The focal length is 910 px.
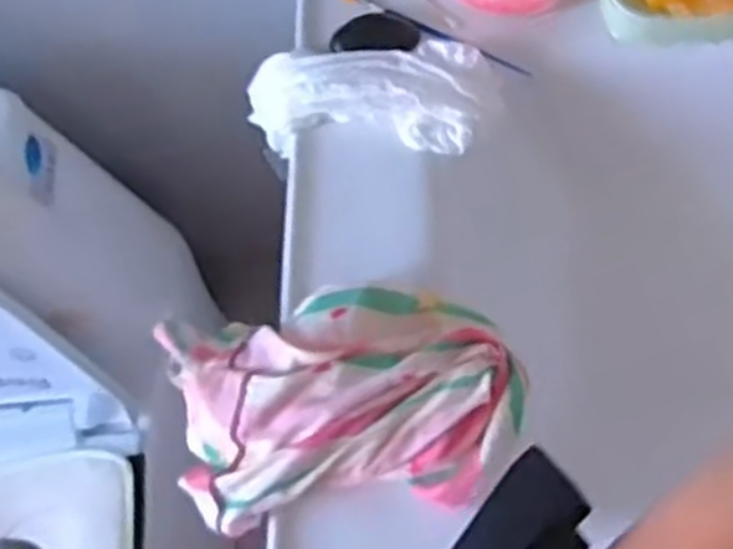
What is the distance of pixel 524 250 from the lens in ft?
2.327

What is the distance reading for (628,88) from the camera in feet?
2.259

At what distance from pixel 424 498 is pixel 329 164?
0.236m

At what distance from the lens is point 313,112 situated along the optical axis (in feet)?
2.156

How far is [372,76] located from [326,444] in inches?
9.99

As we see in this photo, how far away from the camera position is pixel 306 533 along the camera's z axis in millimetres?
588

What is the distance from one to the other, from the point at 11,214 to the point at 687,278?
59.5 centimetres

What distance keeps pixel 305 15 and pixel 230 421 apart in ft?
1.038

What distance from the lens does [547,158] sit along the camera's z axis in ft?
2.310

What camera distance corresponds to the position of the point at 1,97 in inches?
33.24

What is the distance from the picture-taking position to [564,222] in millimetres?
708

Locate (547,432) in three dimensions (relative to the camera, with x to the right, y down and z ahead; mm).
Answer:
(138, 117, 696)

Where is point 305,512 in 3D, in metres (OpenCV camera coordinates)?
(-0.032, 0.139, 0.589)

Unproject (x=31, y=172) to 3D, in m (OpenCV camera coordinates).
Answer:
(-0.290, -0.096, 0.861)

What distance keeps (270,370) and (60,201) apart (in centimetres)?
43.2

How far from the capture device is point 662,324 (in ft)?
2.292

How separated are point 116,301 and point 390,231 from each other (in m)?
0.438

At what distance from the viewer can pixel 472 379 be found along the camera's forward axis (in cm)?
54.7
